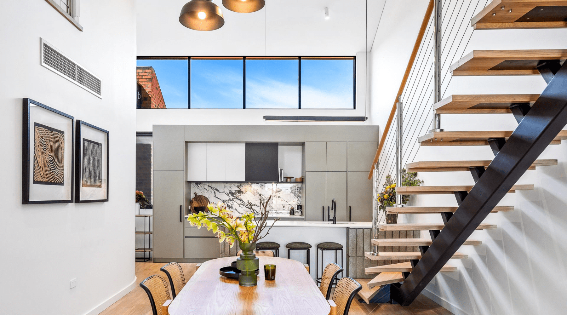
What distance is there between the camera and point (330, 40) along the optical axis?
23.0ft

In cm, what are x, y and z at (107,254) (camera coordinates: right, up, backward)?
(-192, -106, -424)

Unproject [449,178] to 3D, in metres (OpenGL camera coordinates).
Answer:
(1.79, -0.23, -4.21)

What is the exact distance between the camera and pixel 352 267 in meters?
5.45

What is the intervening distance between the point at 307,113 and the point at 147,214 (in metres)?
3.53

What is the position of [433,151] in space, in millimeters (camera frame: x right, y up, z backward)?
(1754, 68, -4547)

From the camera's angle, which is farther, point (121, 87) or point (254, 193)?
point (254, 193)

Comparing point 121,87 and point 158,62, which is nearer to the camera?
point 121,87

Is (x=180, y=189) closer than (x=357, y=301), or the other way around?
(x=357, y=301)

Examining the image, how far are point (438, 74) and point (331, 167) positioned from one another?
4154mm

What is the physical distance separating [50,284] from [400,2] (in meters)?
5.43

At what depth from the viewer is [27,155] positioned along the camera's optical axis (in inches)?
110

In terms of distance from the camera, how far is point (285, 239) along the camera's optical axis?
5.54 metres

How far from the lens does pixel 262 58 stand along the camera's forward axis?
756cm

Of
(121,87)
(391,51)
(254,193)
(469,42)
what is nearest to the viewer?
(469,42)

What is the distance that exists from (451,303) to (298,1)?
456 cm

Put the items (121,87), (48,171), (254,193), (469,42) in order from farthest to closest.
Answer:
(254,193) > (121,87) > (469,42) > (48,171)

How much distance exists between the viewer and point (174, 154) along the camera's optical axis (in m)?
6.78

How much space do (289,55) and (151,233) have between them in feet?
13.8

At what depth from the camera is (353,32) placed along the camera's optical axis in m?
6.77

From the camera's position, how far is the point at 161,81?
7.52 meters

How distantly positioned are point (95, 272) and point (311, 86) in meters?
5.02

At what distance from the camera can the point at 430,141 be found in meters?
2.80
